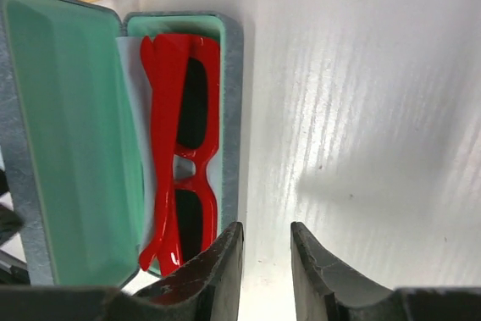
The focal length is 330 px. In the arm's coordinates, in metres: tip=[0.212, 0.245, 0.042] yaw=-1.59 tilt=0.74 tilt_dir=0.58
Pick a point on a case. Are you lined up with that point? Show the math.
Case: pixel (70, 151)
Where the gripper would land, going straight down: (294, 206)
Error right in the picture ≈ -0.091 m
Error up in the picture ≈ 0.031 m
Picture right, in the arm's axes = (cos(yaw), sin(yaw)) = (cos(-1.59), sin(-1.59)) = (-0.019, -1.000)
Picture up, in the arm's axes = (-sin(yaw), cos(yaw)) = (1.000, -0.019)
Move = error right × picture right + error up × picture up = -0.091 × (-0.019, -1.000) + 0.031 × (1.000, -0.019) = (0.033, 0.090) m
Goal = tip + move = (0.212, 0.245) + (0.033, 0.090) = (0.245, 0.335) m
Length of the move = √(0.033² + 0.090²) = 0.096 m
Lined up (within 0.02 m)? 0.096 ≥ 0.02, so no
